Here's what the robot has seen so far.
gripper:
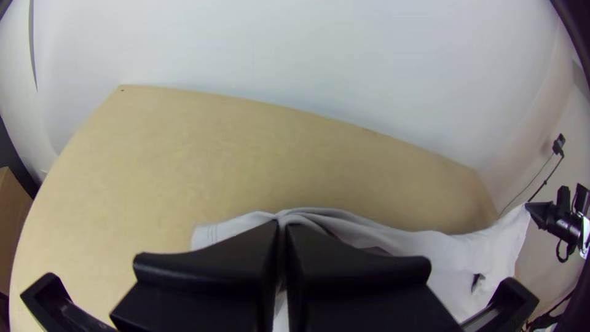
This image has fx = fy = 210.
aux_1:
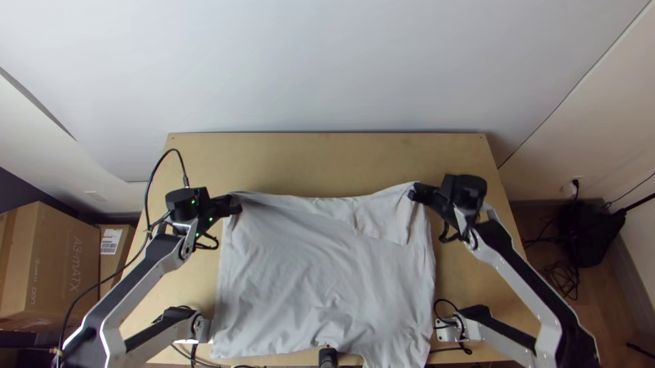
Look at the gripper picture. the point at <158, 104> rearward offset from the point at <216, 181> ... 6.7cm.
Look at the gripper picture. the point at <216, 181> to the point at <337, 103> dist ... 32.9cm.
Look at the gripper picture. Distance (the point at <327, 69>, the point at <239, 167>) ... 27.0cm.
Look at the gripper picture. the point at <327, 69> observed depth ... 39.1cm.
